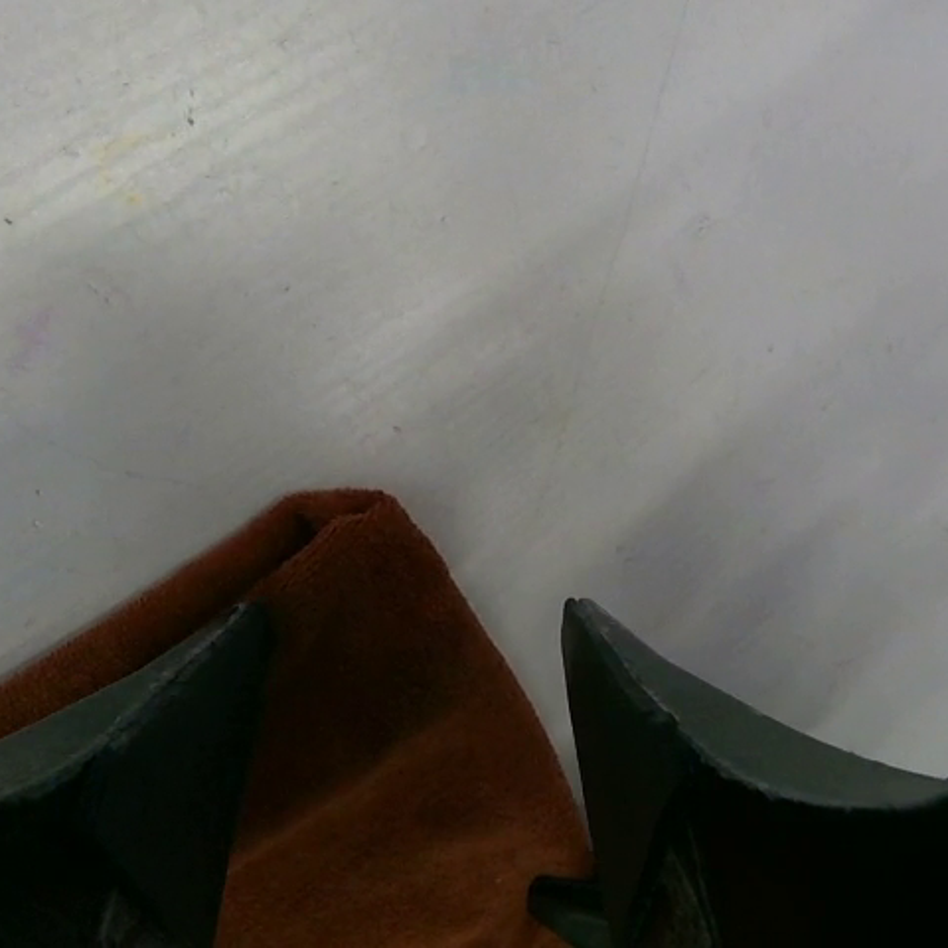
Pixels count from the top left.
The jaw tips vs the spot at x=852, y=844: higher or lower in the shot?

In the shot, the jaw tips appear higher than the spot at x=852, y=844.

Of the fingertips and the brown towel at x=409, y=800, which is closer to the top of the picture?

The fingertips are closer to the top edge than the brown towel at x=409, y=800.

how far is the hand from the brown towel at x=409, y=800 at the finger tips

Around 5 centimetres to the brown towel at x=409, y=800.

